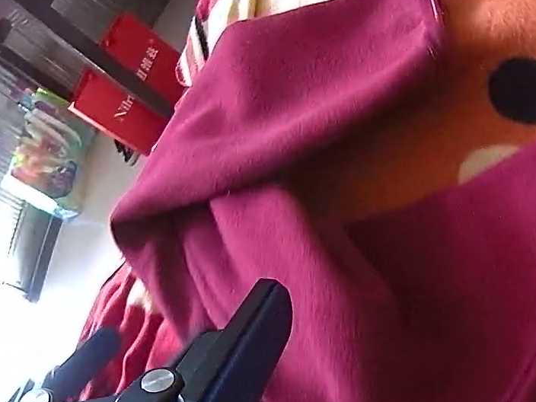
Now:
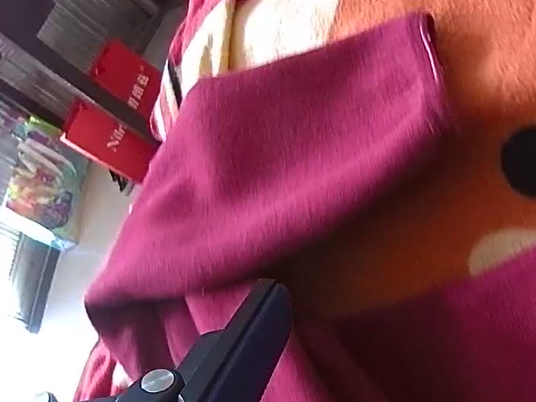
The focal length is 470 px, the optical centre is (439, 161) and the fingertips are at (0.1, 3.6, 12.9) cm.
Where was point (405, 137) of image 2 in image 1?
[409, 64]
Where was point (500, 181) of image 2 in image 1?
[487, 104]
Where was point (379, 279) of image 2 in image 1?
[383, 182]
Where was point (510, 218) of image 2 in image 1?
[495, 136]
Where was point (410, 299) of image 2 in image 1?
[409, 204]
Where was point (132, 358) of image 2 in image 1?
[151, 271]
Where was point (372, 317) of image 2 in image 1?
[375, 218]
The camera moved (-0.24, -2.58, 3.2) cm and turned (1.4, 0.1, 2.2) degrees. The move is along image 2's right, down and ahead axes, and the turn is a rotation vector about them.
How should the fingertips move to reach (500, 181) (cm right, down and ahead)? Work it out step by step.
In image 1: (487, 104)
Lens distortion: small
With the camera's turn undone = (487, 104) rotated by (-1.4, -0.1, -2.2) degrees = (484, 114)
Disparity in y = 114 - 181 = -67 px
Pixels from centre = 114 - 161 = -47 px
Depth = (focal length * move down - pixels from centre * move ahead) / disparity = (470 * (-2.58) - (-47) * 3.2) / (-67) = (-1212.6 - (-150.4)) / (-67) = -1062.2 / (-67) = 15.9 cm
Right of the camera = (x - centre x) * depth / focal length = (500 - 439) * 15.9 / 470 = 2.1 cm
Down from the camera = (y - centre y) * depth / focal length = (181 - 161) * 15.9 / 470 = 0.7 cm
Offset = (right, down, depth) - fingertips = (2.1, 0.7, 15.9) - (0.1, 3.6, 12.9) = (2.0, -2.9, 3.0) cm
Between the fingers? no
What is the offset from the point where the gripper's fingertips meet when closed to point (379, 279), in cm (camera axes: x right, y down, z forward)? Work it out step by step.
In image 1: (383, 182)
Lens distortion: small
With the camera's turn undone = (383, 182) rotated by (-1.4, -0.1, -2.2) degrees = (383, 196)
Disparity in y = 196 - 279 = -83 px
Pixels from centre = 196 - 161 = 35 px
Depth = (focal length * move down - pixels from centre * move ahead) / disparity = (470 * (-2.58) - 35 * 3.2) / (-83) = (-1212.6 - 112) / (-83) = -1324.6 / (-83) = 16.0 cm
Right of the camera = (x - centre x) * depth / focal length = (379 - 439) * 16.0 / 470 = -2.0 cm
Down from the camera = (y - centre y) * depth / focal length = (279 - 161) * 16.0 / 470 = 4.0 cm
Offset = (right, down, depth) - fingertips = (-2.0, 4.0, 16.0) - (0.1, 3.6, 12.9) = (-2.1, 0.4, 3.1) cm
Between the fingers? no
